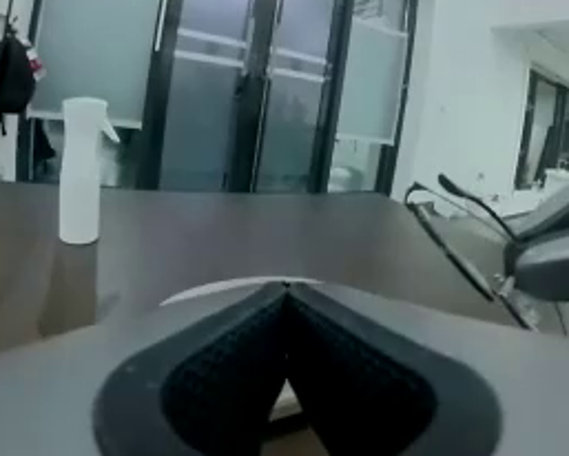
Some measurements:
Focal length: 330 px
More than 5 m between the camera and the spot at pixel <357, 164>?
no
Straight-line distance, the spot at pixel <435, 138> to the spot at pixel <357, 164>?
Best guess: 0.84 m.
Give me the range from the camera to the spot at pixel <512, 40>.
That's 3.23 m.
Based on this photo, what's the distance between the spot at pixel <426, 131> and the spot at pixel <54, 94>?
It comes to 3.27 m.
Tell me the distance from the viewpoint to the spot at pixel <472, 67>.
3.06 m from the camera.
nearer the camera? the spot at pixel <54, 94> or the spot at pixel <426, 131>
The spot at pixel <54, 94> is closer.
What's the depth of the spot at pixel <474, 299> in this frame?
It's about 0.45 m away.
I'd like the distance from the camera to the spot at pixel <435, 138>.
Its depth is about 3.16 m.
